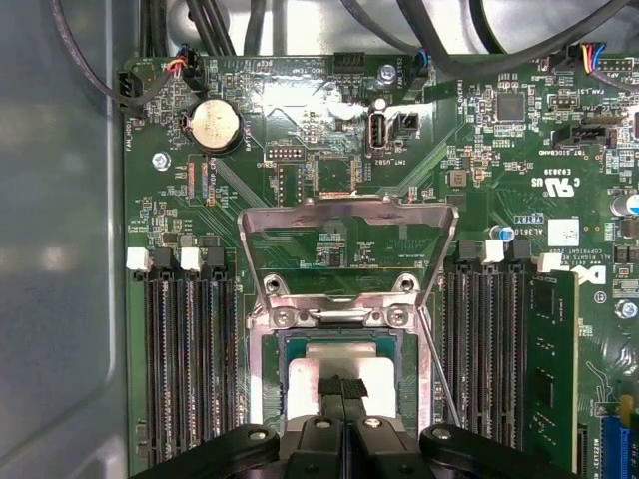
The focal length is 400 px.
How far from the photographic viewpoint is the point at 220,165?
166 mm

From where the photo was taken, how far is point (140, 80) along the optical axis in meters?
0.165

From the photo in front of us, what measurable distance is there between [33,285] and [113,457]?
0.088 m

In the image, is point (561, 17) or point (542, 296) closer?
point (542, 296)

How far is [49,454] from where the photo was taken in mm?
125

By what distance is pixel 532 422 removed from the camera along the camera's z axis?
0.158 metres

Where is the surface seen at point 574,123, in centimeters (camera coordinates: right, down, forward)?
(10.8, -5.1, 16.6)

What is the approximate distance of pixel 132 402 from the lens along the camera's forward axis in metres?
0.167

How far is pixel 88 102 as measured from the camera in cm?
14.6

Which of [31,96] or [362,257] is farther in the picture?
[362,257]

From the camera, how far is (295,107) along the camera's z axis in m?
0.166

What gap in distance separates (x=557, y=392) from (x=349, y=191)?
109mm

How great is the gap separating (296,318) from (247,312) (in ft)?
0.070

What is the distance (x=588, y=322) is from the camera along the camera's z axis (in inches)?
6.58

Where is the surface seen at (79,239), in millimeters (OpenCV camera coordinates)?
(-87, -2, 141)

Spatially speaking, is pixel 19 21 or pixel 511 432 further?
pixel 511 432

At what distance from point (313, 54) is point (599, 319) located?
0.171m
